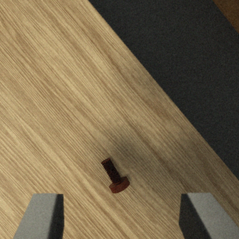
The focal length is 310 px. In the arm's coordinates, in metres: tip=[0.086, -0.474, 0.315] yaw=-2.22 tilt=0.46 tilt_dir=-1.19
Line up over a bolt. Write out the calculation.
Bolt: at (115, 177)
Going straight down, the gripper lands at: (48, 167)
Gap right in the picture ≈ 0.070 m
Gap up in the picture ≈ -0.012 m
Picture right, in the arm's axes = (cos(yaw), sin(yaw)) = (cos(-2.22), sin(-2.22)) = (-0.605, -0.797)
Picture up, in the arm's axes = (-sin(yaw), cos(yaw)) = (0.797, -0.605)
Move = gap right × picture right + gap up × picture up = 0.070 × (-0.605, -0.797) + (-0.012) × (0.797, -0.605) = (-0.052, -0.049) m
Target = tip + move = (0.086, -0.474) + (-0.052, -0.049) = (0.034, -0.523) m
Distance to move = √((-0.052)² + (-0.049)²) = 0.071 m
Lined up before the move (within 0.02 m)? 0.071 ≥ 0.02, so no
